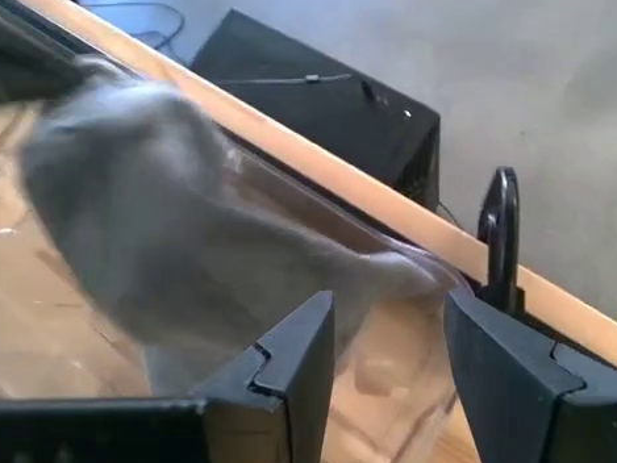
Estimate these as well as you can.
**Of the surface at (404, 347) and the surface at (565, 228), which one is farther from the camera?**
the surface at (565, 228)

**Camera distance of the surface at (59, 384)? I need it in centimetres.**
32.1 cm

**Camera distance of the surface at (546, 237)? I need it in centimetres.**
103.9 cm

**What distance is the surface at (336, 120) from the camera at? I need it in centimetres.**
71.3 cm

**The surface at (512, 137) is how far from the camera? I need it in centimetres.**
113.1 cm

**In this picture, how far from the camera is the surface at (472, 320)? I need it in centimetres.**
8.2 cm

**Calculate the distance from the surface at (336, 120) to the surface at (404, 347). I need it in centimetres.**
52.6 cm

